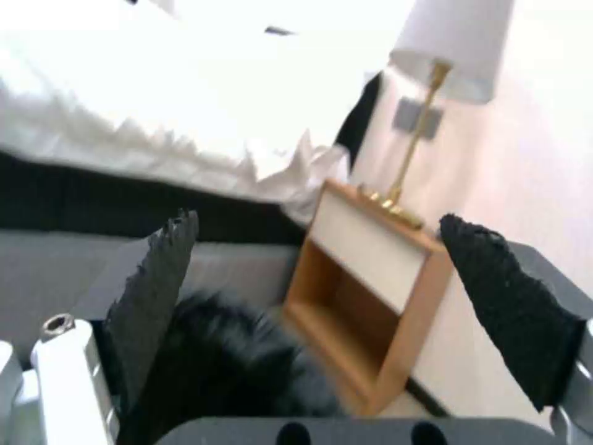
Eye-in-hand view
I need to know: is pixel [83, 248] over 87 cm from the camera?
no
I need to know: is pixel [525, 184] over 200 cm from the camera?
no
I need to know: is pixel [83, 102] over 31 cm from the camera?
yes
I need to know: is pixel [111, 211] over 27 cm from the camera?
yes
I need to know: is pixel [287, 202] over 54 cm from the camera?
yes
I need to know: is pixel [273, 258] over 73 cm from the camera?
yes
